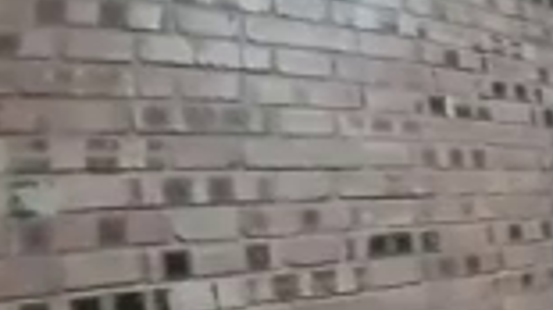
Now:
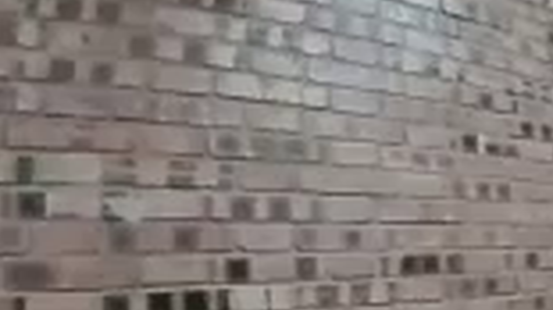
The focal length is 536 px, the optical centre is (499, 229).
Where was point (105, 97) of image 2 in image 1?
[10, 72]
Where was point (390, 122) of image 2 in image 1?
[346, 86]
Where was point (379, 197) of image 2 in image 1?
[338, 170]
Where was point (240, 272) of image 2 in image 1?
[180, 267]
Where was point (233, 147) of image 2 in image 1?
[163, 121]
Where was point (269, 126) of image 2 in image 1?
[204, 95]
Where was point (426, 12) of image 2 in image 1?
out of view
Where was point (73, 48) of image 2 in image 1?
out of view
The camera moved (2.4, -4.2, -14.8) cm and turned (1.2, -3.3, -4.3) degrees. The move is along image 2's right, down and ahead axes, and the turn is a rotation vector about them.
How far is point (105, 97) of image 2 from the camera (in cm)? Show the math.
Match in image 1: (10, 72)
Lens distortion: too large to triangulate
Estimated depth ≈ 83.4 cm
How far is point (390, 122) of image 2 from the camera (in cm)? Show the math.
Match in image 1: (346, 86)
Lens distortion: too large to triangulate
Estimated depth ≈ 121.0 cm
